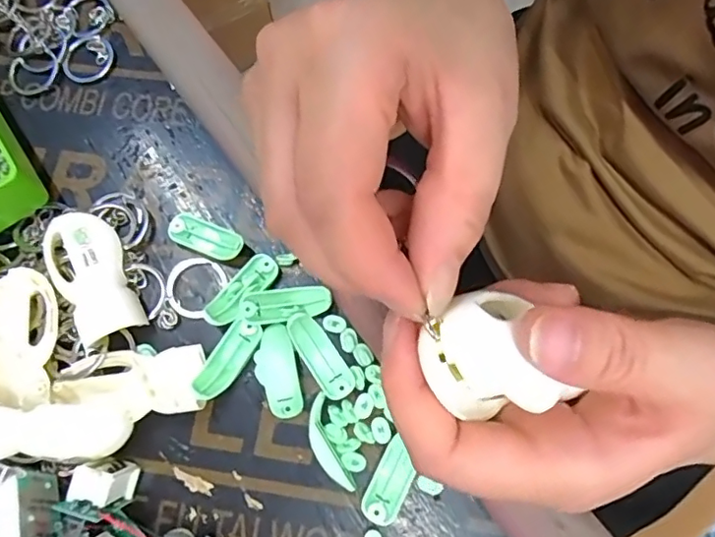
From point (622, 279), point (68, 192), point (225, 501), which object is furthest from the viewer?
point (622, 279)

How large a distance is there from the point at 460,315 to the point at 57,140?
25.3 cm

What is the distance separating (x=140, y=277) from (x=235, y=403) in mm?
78

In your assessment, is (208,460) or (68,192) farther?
(68,192)

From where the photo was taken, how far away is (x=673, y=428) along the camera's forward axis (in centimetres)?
15.1

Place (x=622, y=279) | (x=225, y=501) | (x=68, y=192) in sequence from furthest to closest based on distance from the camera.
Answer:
(x=622, y=279) > (x=68, y=192) > (x=225, y=501)

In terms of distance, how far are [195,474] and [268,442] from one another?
0.035 metres

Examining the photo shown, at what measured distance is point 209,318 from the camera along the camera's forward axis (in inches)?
9.95

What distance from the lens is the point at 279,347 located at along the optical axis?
257 mm

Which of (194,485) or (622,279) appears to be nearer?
(194,485)

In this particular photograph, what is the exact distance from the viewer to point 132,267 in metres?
0.270

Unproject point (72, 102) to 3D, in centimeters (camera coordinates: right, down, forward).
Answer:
(-15.8, -9.2, 29.7)

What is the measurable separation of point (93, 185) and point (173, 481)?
0.503 feet

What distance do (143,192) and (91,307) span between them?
6.8 cm

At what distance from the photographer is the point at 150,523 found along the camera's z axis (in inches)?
9.59

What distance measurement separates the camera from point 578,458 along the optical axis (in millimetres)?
151

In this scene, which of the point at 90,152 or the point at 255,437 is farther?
the point at 90,152

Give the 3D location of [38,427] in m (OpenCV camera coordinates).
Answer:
(-0.131, 0.065, 0.226)

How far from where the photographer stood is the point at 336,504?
0.246 metres

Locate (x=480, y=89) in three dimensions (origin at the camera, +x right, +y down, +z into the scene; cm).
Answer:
(3.2, -4.7, 14.3)

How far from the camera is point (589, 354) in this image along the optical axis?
0.140 metres

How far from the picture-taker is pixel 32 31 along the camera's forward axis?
302mm

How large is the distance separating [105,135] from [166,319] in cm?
10.9
